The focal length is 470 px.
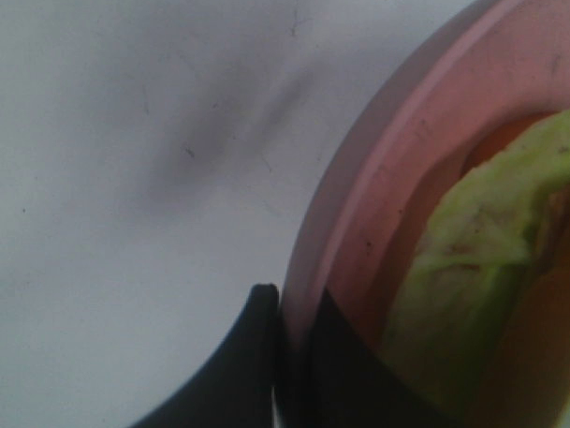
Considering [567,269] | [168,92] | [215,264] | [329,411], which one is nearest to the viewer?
[329,411]

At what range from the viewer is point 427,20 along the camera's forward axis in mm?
274

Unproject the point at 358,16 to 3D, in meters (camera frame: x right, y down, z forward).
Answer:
(0.040, -0.107, 0.251)

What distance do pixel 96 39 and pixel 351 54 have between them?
0.132m

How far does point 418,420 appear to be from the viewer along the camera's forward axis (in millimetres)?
64

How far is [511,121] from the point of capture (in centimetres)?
12.6

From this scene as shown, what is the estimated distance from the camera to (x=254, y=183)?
0.822 ft

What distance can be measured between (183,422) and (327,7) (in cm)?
22.6

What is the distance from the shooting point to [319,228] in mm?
95

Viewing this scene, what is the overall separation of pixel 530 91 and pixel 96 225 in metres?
0.183

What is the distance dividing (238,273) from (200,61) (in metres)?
0.114

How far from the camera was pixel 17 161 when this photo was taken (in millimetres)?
196

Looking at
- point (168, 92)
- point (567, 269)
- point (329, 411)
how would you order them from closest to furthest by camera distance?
point (329, 411) → point (567, 269) → point (168, 92)

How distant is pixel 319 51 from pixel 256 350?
197mm

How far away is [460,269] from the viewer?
0.117 metres

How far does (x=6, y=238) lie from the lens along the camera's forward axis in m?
0.203

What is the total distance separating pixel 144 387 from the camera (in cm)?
25.5

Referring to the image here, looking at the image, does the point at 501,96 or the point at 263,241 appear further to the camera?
the point at 263,241

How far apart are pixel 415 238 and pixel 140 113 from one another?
144 millimetres

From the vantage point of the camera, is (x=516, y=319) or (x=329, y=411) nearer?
(x=329, y=411)

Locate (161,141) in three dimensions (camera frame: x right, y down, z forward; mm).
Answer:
(-59, -34, 221)

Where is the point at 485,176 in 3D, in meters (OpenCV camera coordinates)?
(0.050, -0.009, 0.117)
